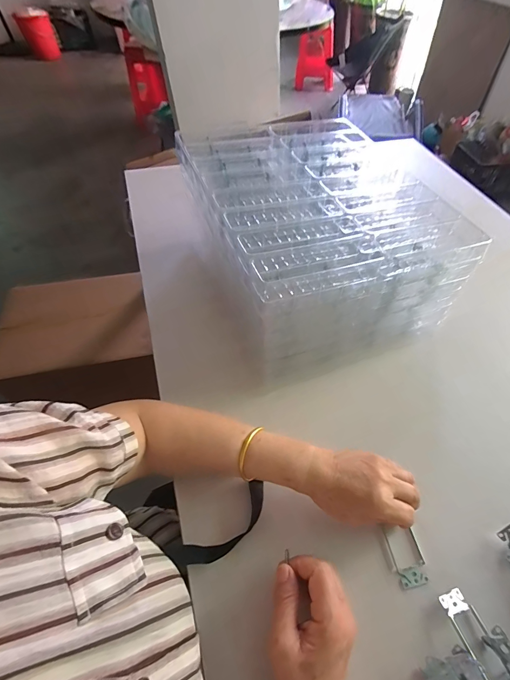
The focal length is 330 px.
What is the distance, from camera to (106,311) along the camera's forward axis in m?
1.032

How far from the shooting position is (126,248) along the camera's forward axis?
2.144 m

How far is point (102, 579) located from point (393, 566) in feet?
1.023

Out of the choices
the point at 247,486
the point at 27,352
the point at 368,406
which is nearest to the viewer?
the point at 247,486

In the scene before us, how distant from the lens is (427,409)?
0.477 metres

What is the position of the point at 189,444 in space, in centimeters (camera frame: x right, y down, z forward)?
(-7.3, 12.5, 38.3)

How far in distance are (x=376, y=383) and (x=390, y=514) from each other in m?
0.217

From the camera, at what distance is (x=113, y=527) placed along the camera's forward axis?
0.260 m

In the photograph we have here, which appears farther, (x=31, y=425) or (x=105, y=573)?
(x=31, y=425)

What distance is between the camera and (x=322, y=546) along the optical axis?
1.216 ft

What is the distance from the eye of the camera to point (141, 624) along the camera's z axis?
0.219 metres

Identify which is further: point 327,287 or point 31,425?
point 327,287

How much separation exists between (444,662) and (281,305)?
1.356ft

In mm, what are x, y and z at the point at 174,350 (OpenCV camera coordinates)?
(-144, 27, 638)

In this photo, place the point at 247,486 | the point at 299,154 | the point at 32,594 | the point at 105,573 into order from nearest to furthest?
1. the point at 32,594
2. the point at 105,573
3. the point at 247,486
4. the point at 299,154

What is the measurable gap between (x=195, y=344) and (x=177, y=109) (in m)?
1.740

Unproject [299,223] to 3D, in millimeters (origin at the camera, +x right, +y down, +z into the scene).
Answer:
(69, -161, 490)

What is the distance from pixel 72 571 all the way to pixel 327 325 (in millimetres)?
366

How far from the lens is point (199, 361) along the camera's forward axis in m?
0.604

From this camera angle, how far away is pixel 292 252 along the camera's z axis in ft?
1.449

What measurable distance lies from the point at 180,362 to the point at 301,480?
0.343m

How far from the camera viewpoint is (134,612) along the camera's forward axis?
221 mm

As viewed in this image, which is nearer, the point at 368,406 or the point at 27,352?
the point at 368,406
